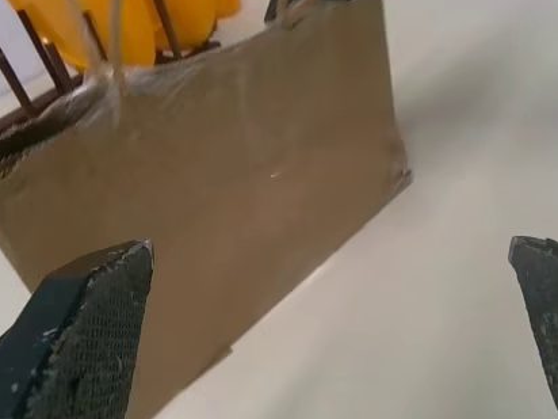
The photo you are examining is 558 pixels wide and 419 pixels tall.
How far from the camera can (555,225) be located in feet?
0.857

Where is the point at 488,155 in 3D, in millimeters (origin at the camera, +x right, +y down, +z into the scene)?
(125, -32, 315)

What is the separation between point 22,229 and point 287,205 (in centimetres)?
12.1

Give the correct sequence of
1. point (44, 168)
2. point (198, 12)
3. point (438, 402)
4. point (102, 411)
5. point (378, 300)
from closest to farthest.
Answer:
point (102, 411)
point (44, 168)
point (438, 402)
point (378, 300)
point (198, 12)

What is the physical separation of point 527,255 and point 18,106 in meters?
0.550

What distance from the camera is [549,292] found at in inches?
3.45

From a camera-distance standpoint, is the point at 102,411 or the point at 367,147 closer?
the point at 102,411

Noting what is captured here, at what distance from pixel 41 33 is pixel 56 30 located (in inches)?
0.95

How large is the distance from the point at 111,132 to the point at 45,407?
0.133 metres

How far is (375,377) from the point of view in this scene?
22.1 centimetres

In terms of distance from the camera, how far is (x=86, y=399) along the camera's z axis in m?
0.070

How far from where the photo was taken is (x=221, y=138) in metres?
0.215

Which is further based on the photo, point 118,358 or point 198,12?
point 198,12

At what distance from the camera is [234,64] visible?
0.686 ft

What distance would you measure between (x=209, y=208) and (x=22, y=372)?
16.1 cm

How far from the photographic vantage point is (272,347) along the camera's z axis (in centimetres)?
24.5

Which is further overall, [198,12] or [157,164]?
[198,12]

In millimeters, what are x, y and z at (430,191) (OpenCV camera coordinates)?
(86, -10, 303)

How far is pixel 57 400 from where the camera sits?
63 mm

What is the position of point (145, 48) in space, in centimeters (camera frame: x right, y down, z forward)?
(-10.4, -12.6, 42.1)

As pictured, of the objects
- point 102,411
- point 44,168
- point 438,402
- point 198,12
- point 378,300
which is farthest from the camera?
point 198,12

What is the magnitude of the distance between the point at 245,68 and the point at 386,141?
0.349 ft

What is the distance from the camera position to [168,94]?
0.632 ft
